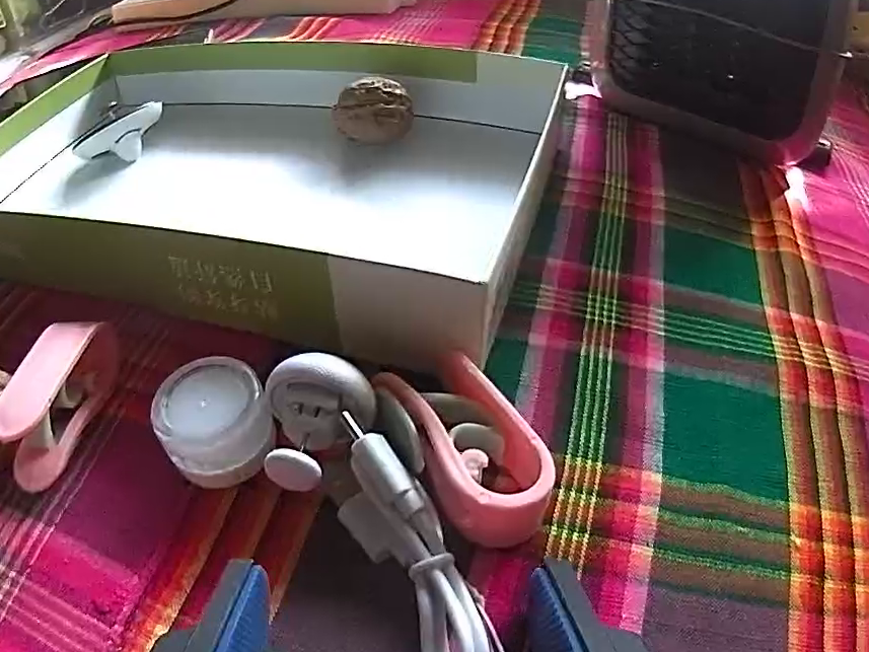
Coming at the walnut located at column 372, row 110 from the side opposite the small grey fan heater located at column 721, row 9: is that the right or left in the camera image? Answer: Left.
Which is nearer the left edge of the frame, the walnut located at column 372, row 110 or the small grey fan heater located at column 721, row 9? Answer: The walnut.
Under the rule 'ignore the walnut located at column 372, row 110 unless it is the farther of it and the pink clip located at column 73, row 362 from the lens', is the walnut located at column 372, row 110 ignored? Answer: No.
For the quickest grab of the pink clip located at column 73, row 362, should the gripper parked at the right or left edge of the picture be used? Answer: Left.
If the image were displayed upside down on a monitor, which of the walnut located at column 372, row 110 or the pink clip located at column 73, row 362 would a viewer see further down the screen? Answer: The walnut.
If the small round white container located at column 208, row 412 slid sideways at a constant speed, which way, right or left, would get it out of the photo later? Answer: Right.
